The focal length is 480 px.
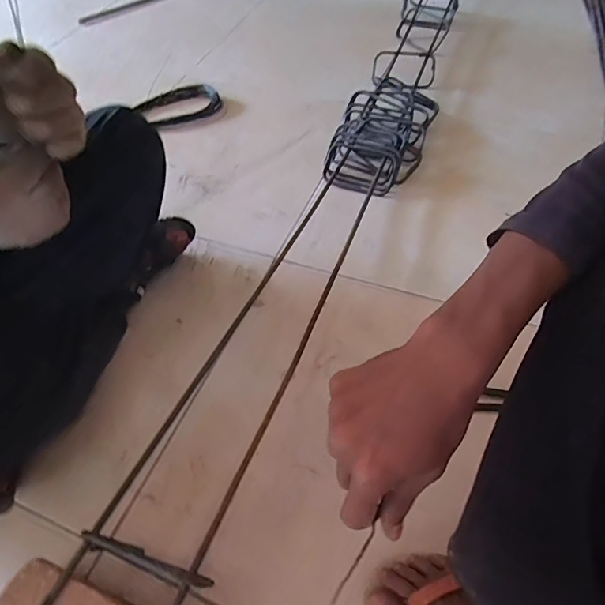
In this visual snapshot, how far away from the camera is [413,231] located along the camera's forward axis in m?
0.798

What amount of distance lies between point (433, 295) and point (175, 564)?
0.511m

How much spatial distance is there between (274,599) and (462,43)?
118.9 centimetres

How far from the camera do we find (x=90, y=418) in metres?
0.682

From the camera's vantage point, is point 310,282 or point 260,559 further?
point 310,282

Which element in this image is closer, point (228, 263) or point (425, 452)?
point (425, 452)

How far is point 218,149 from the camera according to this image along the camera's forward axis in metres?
0.985

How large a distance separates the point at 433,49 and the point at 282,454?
1017 mm

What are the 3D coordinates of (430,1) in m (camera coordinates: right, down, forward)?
(0.314, -0.737, 1.167)

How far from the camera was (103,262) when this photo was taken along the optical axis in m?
0.713

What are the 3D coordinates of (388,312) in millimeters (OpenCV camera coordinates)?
(134, 15, 747)

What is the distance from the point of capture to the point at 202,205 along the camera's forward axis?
2.987ft

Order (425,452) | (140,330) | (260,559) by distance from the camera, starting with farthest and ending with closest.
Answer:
(140,330), (260,559), (425,452)

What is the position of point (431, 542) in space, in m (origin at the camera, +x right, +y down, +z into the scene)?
(0.146, 0.273, 0.541)

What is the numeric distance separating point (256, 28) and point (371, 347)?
3.912ft

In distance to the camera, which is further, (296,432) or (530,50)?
(530,50)

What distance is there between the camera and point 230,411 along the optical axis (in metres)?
0.670

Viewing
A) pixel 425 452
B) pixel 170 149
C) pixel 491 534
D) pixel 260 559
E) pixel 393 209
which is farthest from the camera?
pixel 170 149

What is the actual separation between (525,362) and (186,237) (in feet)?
1.844

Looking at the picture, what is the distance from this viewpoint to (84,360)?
2.281 ft

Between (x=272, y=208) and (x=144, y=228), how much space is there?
0.252 m

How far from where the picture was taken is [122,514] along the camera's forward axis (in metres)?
0.600

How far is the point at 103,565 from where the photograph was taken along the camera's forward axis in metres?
0.568
